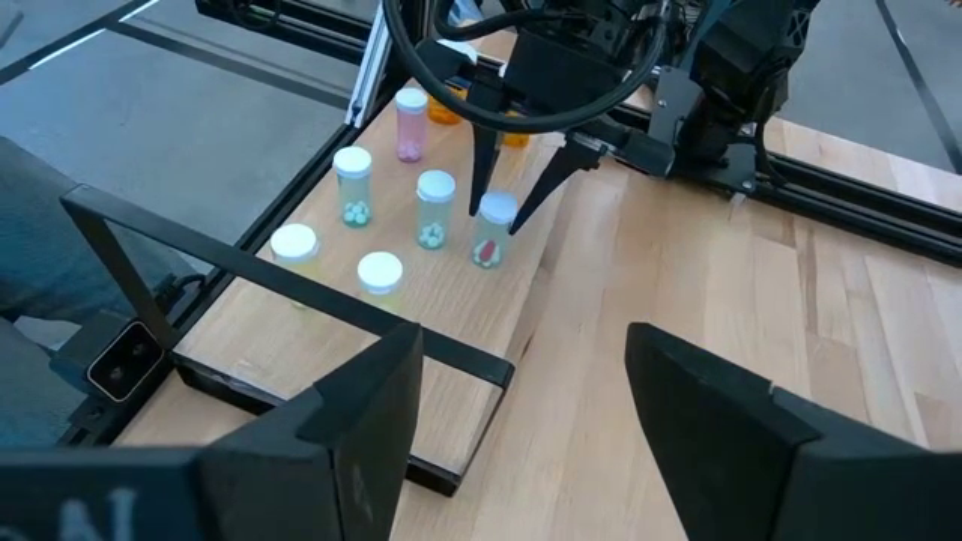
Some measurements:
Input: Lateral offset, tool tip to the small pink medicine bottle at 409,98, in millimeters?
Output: left 69 mm
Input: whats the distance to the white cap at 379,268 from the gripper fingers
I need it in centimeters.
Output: 19.6 cm
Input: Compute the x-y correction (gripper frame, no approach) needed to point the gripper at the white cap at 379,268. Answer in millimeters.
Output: left 71 mm / down 46 mm
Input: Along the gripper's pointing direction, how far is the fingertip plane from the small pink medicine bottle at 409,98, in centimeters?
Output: 32.5 cm
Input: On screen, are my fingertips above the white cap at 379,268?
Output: no
